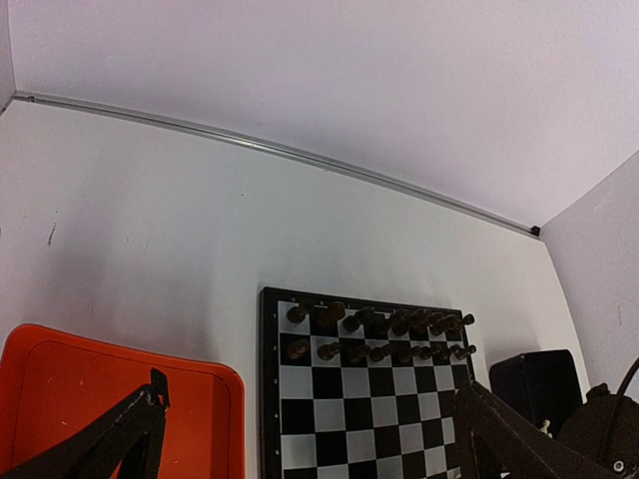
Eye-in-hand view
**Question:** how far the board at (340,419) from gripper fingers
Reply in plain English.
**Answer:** The board is 23.0 cm away.

